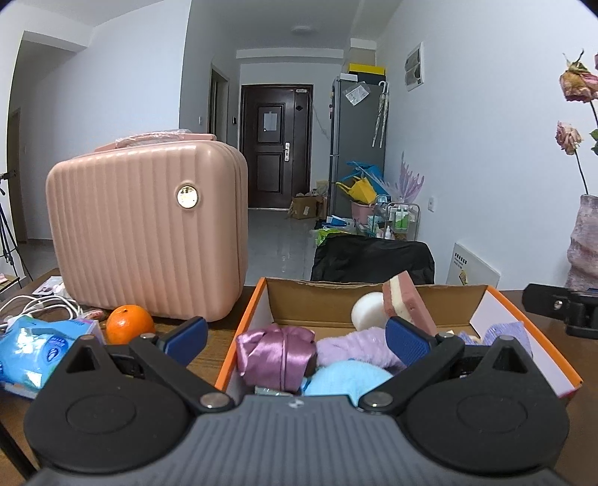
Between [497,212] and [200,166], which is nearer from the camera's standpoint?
[200,166]

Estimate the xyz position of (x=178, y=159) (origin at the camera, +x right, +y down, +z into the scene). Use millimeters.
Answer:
(-129, -99, 274)

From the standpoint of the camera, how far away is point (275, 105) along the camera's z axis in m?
4.102

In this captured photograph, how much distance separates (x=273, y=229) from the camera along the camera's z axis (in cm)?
365.0

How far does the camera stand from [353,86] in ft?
8.022

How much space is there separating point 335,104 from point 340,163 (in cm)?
61.8

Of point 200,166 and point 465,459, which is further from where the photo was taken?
point 200,166

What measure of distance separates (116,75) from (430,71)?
2.849m

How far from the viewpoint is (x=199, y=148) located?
10.80 inches

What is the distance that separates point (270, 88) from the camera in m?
3.990

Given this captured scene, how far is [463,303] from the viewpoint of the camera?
13.61 inches

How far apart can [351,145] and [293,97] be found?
2056 millimetres

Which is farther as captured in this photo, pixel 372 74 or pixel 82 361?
pixel 372 74

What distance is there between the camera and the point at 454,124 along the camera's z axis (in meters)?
1.260

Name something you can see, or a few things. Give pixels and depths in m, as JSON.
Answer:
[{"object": "pink sponge", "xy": [405, 304], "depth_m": 0.247}, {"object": "blue fluffy cloth", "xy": [344, 377], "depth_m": 0.196}, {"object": "white foam ball", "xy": [368, 310], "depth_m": 0.302}]

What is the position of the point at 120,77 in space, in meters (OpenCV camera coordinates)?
(-1.772, -1.726, 1.985)

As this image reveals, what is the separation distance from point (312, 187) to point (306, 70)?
1987 mm

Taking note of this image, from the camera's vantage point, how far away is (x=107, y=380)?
5.6 centimetres
